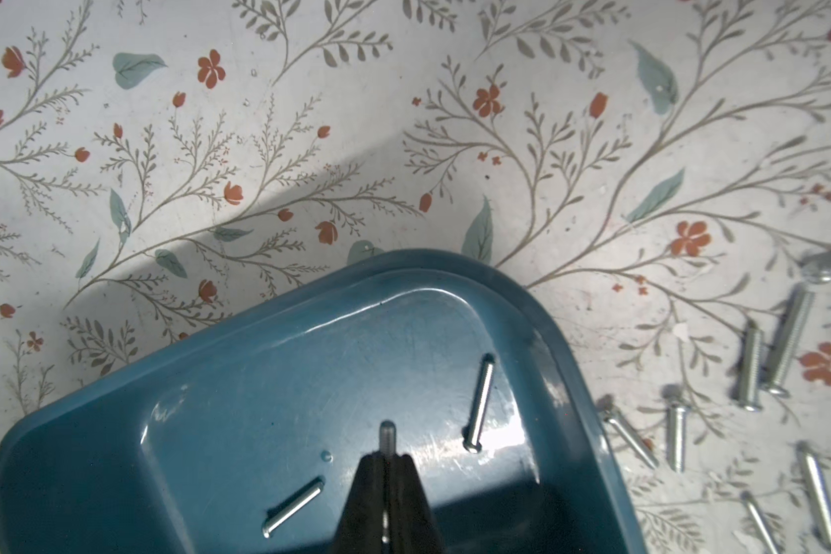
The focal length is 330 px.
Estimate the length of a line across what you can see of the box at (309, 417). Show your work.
Real span ~ 21.6 cm
Opposite edges: (25, 417), (598, 417)
Span in the image = 598 - 25 = 573 px
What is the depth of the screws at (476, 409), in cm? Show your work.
Real span ~ 4.9 cm
Opposite edges: (469, 452), (486, 353)
Span in the image = sqrt((486 - 469)**2 + (452 - 353)**2) = 100 px
Depth = focal length * real span / span in the image = 330 * 4.9 / 100 = 16.2 cm
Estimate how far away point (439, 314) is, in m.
0.170
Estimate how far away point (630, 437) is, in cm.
15.8
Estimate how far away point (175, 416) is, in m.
0.201
